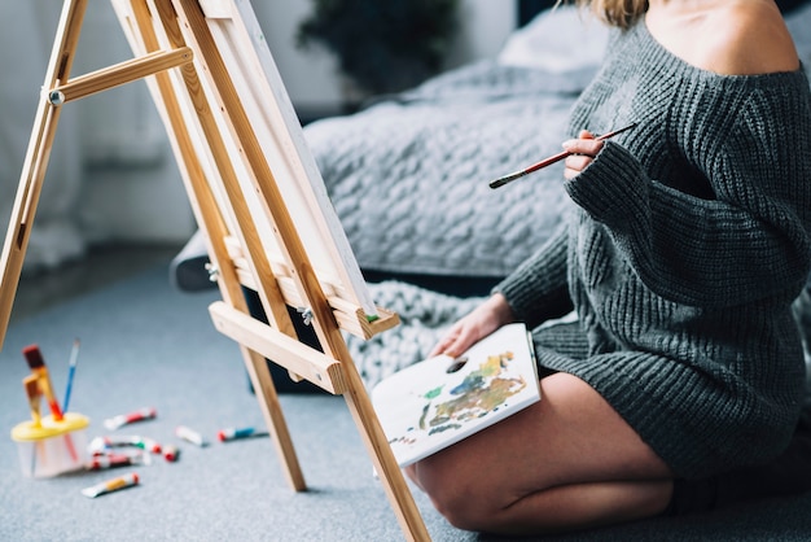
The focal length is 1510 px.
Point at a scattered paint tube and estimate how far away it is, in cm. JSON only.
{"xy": [122, 441], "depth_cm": 331.5}
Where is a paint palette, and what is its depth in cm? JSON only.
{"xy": [456, 394], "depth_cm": 263.8}
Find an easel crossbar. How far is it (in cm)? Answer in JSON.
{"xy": [119, 74], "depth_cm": 237.3}
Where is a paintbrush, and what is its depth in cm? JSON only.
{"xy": [549, 161], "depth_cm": 231.4}
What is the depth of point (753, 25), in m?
2.427
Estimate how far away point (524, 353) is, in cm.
264.4
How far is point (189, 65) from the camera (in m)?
2.433
